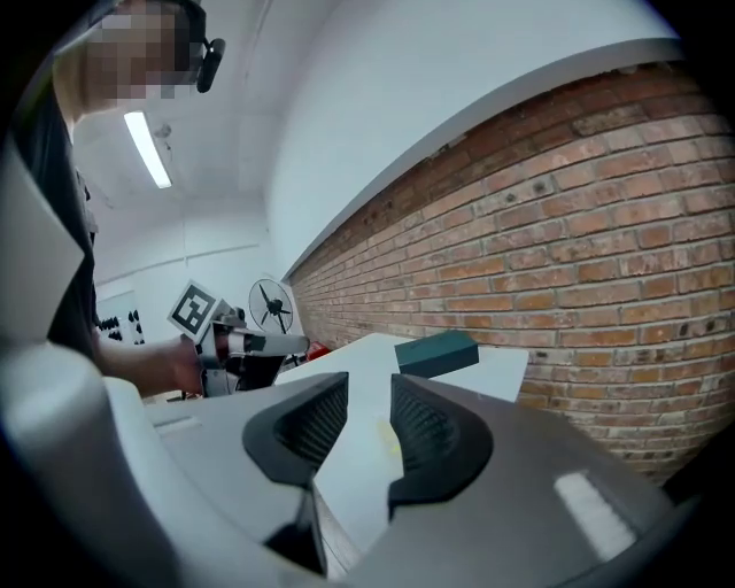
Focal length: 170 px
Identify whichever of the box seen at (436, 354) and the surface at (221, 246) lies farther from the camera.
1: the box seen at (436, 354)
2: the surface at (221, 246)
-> 2
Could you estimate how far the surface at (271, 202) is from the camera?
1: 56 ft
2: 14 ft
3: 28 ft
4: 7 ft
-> 4
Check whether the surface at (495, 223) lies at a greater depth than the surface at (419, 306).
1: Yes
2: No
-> 2
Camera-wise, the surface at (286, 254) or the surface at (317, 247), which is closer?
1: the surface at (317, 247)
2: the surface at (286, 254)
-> 1
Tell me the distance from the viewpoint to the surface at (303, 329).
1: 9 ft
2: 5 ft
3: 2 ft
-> 1
